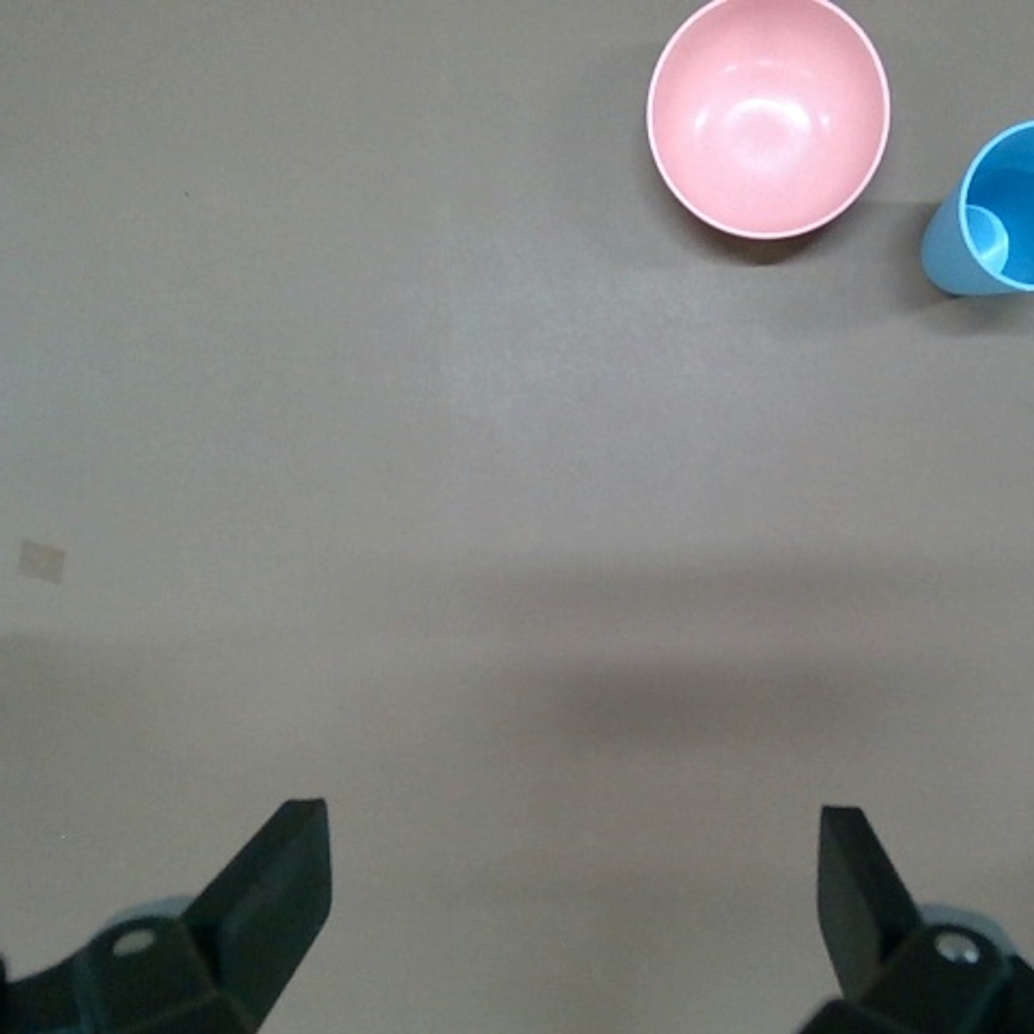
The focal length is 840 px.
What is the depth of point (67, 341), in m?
0.539
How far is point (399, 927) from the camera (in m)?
0.578
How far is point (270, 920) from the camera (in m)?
0.125
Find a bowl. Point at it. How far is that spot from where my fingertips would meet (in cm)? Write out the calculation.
Where the fingertips would meet: pixel (581, 823), depth ≈ 16.4 cm
Bowl: pixel (767, 108), depth ≈ 50.1 cm
Ahead = object depth - fingertip depth = 50.1 - 16.4 = 33.7 cm
Right of the fingertips ≈ 9.0 cm
Down from the fingertips ≈ -30.9 cm
Distance = sqrt(ahead^2 + right^2 + down^2) = sqrt(33.7^2 + 9.0^2 + (-30.9)^2) = 46.6 cm
